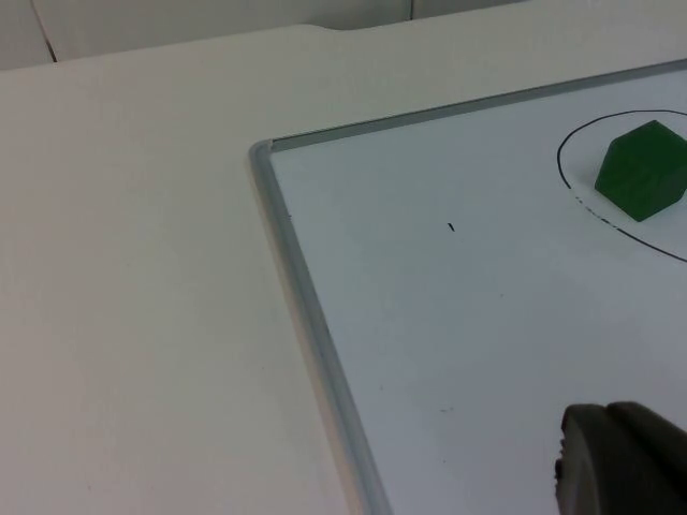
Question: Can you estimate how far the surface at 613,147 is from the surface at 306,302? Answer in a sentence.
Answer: The straight-line distance between the surface at 306,302 and the surface at 613,147 is 26.8 cm.

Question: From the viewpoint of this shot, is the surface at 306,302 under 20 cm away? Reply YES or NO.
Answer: NO

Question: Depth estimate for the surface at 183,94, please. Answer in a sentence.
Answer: The distance from the camera to the surface at 183,94 comes out to 65.3 cm.

